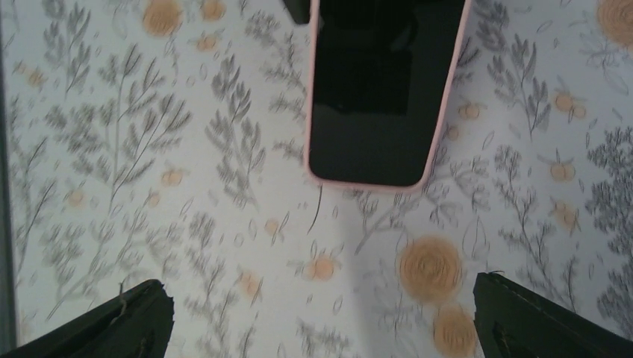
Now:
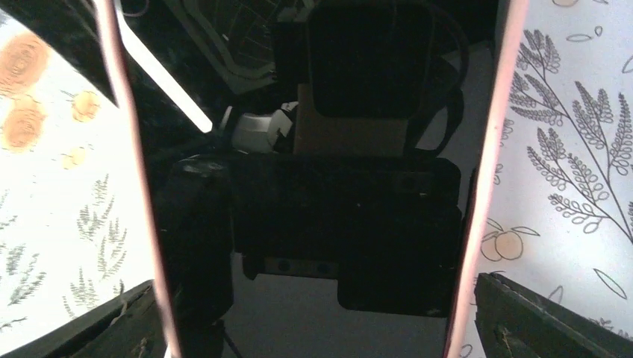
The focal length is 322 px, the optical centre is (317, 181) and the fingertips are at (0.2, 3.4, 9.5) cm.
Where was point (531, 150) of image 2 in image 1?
[489, 66]
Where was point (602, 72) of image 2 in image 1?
[528, 31]
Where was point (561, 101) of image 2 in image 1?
[507, 42]
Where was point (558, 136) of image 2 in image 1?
[502, 61]
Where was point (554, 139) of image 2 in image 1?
[500, 62]
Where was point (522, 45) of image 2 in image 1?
[492, 10]
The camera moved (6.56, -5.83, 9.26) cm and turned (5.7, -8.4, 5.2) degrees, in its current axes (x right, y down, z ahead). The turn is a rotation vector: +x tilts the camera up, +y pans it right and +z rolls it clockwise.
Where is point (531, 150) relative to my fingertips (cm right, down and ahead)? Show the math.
In image 1: (489, 66)
Lens distortion: small
With the camera's turn undone = (489, 66) rotated by (-5.7, 8.4, -5.2) degrees = (537, 74)
Shift in y = 74 - 150 = -76 px
Pixels from centre = 74 - 181 = -107 px
Depth = (focal length * move down - pixels from centre * move ahead) / shift = (322 * (-5.83) - (-107) * 9.26) / (-76) = (-1877.26 - (-990.82)) / (-76) = -886.44 / (-76) = 11.7 cm
Right of the camera = (x - centre x) * depth / focal length = (531 - 317) * 11.7 / 322 = 7.8 cm
Down from the camera = (y - centre y) * depth / focal length = (150 - 181) * 11.7 / 322 = -1.1 cm
From the fingertips = (right, down, depth) - fingertips = (7.8, -1.1, 11.7) - (0.2, 3.4, 9.5) = (7.6, -4.5, 2.2) cm
Between the fingers? no
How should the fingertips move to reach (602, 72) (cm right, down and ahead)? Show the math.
In image 1: (528, 31)
Lens distortion: small, but the parallax is too slight for a reliable depth
Estimated depth: about 11.4 cm
Right of the camera = (x - centre x) * depth / focal length = (602 - 317) * 11.4 / 322 = 10.1 cm
Down from the camera = (y - centre y) * depth / focal length = (72 - 181) * 11.4 / 322 = -3.9 cm
From the fingertips = (right, down, depth) - fingertips = (10.1, -3.9, 11.4) - (0.2, 3.4, 9.5) = (9.9, -7.3, 1.9) cm
Between the fingers? no
